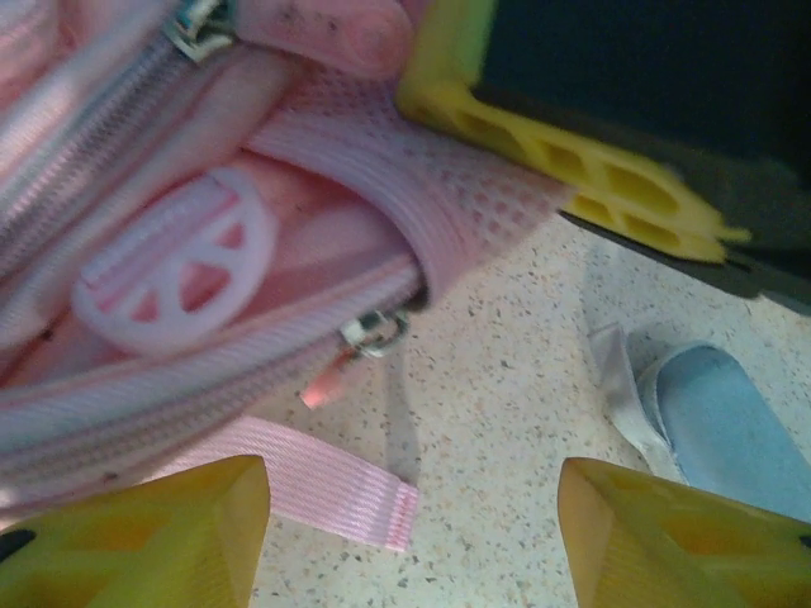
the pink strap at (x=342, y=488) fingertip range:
11.5 centimetres
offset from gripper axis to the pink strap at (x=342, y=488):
2.8 centimetres left / 8.3 centimetres down
